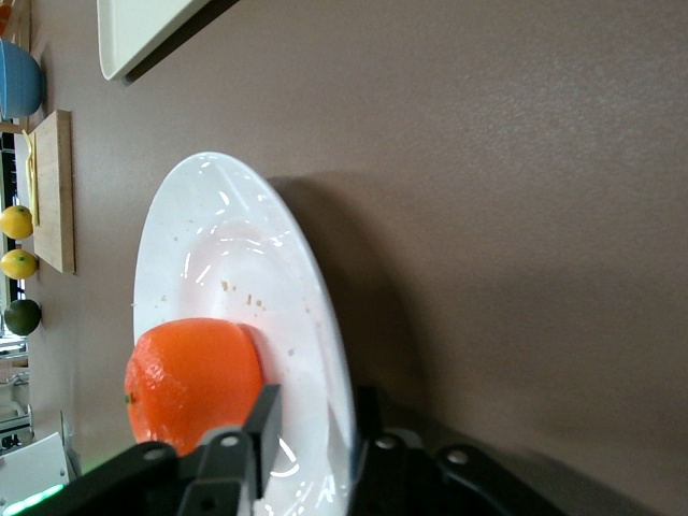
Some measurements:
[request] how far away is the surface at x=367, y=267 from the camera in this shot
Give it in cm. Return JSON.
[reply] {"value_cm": 17.1}
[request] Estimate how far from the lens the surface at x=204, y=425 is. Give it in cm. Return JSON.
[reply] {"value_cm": 18.4}
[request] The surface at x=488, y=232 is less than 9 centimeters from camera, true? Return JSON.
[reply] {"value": false}
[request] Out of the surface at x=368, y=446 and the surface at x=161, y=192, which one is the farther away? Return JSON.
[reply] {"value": "surface at x=161, y=192"}
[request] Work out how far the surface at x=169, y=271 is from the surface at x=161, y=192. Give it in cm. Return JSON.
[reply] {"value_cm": 5.4}
